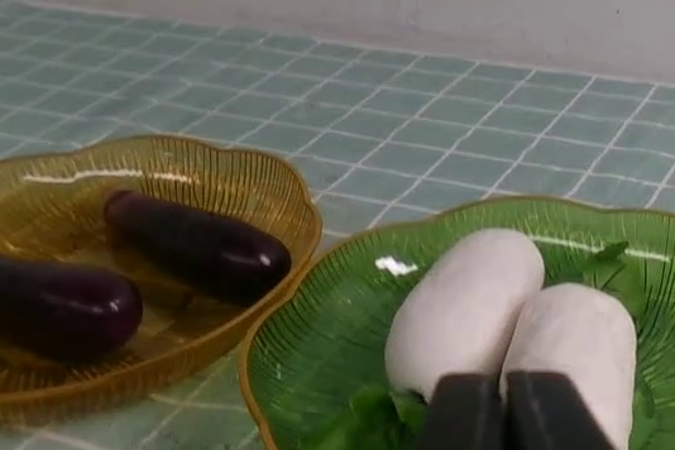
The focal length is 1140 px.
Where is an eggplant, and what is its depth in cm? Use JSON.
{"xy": [57, 306], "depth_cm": 54.0}
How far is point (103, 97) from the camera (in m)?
0.87
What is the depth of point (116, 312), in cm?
54.1
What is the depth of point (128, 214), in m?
0.62
